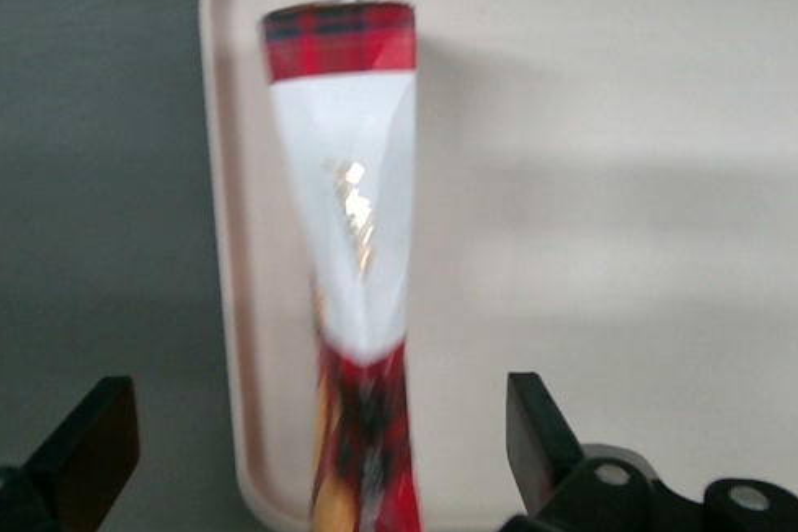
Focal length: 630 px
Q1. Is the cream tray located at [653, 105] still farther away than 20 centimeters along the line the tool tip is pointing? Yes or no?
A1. No.

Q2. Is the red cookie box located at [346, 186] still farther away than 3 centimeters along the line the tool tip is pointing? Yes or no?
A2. No.

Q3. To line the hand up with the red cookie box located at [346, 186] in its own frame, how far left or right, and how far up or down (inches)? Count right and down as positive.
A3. (+0.3, -1.9)

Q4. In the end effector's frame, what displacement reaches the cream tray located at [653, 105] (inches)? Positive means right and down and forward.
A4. (+5.4, -2.6, +4.6)

